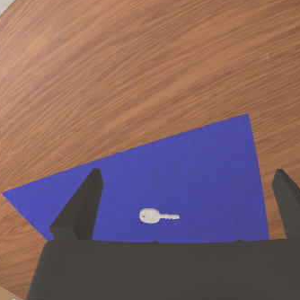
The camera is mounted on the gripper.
Input: What distance lies between the key and the tips of the gripper? Tell me briefly.
Output: About 192mm.
